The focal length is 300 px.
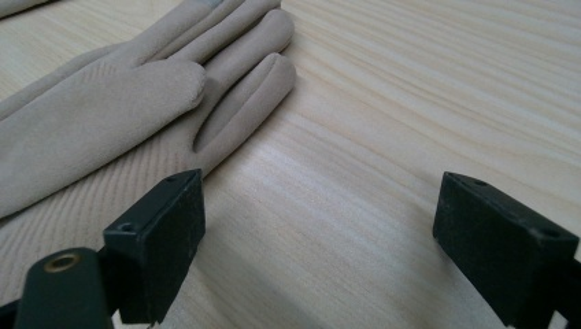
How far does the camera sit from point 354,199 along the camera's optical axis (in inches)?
4.33

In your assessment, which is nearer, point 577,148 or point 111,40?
point 577,148

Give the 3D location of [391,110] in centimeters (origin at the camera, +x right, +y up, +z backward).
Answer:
(4.4, 2.3, -13.0)

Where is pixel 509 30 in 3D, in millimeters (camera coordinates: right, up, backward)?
(113, 69, -153)

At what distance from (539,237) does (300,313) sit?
0.065 m

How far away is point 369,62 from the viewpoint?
144mm

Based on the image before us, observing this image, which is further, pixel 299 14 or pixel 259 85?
pixel 299 14

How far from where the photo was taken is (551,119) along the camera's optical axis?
0.411ft

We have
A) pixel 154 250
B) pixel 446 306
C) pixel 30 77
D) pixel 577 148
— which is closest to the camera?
pixel 154 250

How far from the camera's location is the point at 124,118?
0.104 meters

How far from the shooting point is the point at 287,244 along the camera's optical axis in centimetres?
10.2

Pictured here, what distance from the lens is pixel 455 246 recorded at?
0.263ft

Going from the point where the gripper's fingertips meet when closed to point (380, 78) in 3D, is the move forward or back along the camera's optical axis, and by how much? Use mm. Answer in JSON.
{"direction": "forward", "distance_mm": 26}

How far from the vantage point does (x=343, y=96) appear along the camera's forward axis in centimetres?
13.4

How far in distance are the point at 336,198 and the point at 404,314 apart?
43mm

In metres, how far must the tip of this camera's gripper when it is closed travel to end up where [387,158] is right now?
0.032

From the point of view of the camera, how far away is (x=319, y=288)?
0.313 feet

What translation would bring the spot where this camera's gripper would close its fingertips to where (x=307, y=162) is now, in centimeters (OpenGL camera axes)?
(-0.2, 0.7, -0.5)

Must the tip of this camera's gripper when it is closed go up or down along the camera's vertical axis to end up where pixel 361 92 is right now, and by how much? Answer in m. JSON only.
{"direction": "up", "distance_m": 0.039}

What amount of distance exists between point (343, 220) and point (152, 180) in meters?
0.065

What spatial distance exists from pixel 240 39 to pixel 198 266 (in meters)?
0.101

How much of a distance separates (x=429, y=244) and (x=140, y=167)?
0.099m

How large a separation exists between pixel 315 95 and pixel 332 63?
0.022 m

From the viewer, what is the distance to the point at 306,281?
96mm

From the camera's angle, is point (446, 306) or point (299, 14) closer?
point (446, 306)

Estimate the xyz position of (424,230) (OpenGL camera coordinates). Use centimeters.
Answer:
(4.7, -2.3, -10.4)

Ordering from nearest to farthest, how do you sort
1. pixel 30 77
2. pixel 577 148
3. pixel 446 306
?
1. pixel 446 306
2. pixel 577 148
3. pixel 30 77
